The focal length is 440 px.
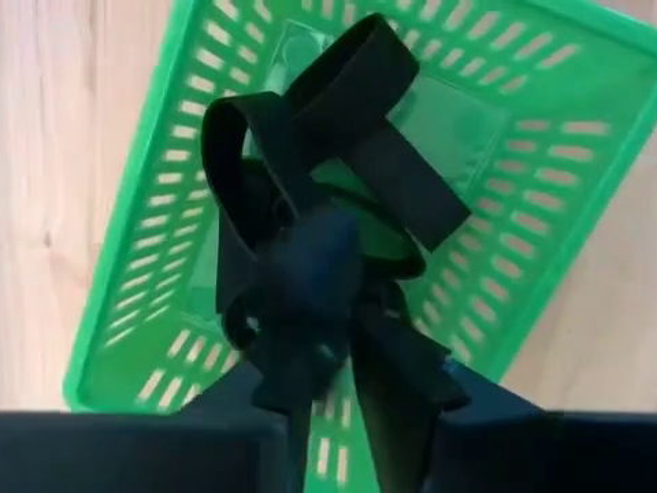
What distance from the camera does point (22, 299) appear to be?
179mm

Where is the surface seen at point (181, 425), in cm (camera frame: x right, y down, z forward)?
(-1.1, 1.4, 3.3)

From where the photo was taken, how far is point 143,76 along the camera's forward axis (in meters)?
0.156

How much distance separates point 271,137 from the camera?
0.363 ft

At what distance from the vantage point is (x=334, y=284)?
93 mm

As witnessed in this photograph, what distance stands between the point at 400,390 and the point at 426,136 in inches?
4.25

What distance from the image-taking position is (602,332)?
17.7 cm

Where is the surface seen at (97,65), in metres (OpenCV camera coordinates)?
(-0.084, -0.066, 0.155)

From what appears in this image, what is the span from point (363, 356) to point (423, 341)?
15 millimetres

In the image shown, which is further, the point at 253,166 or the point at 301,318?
the point at 253,166

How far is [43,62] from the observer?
155 millimetres

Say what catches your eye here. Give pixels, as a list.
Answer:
- green basket [564,125]

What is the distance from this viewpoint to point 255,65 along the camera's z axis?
150 mm

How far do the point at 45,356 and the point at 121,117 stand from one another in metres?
0.112

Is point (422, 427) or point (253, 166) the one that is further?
point (253, 166)

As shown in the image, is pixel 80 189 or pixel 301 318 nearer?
pixel 301 318

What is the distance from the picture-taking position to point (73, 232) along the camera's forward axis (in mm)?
171

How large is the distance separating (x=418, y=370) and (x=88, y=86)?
15.6 cm
